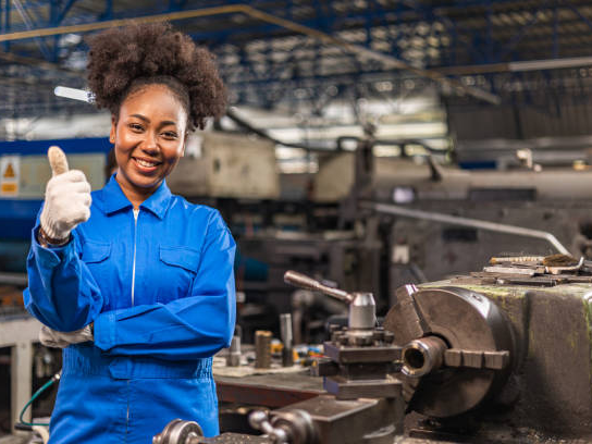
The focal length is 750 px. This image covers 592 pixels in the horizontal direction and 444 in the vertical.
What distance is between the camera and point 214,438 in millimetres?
1167

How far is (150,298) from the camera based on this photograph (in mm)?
1503

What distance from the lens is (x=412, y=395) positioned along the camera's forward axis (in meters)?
1.27

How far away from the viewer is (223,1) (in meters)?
6.18

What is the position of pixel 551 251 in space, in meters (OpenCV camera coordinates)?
(1.06, 0.12, 3.15)

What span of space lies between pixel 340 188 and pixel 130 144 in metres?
6.79

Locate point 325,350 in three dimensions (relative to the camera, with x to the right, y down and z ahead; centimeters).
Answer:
(4, 19, 110)

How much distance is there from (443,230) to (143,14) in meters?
3.63

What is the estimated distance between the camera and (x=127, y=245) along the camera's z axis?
1.51m

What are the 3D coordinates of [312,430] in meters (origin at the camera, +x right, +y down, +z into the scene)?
(0.02, 0.27, 0.96)

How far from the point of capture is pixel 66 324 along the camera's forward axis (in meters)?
1.38

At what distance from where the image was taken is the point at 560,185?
3981mm

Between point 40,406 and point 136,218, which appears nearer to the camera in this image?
point 136,218

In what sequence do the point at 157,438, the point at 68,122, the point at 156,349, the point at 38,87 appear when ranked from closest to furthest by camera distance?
1. the point at 157,438
2. the point at 156,349
3. the point at 38,87
4. the point at 68,122

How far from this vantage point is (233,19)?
1033cm

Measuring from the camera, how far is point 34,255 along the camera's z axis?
4.24 ft

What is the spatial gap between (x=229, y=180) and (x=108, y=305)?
5015 millimetres

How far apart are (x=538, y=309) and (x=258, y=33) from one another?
32.7 ft

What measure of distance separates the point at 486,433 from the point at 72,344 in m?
0.80

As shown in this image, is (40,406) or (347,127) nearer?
(40,406)

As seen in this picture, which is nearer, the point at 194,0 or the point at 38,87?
the point at 38,87

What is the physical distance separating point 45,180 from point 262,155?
283cm

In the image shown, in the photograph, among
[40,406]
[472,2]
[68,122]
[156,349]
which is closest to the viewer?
[156,349]
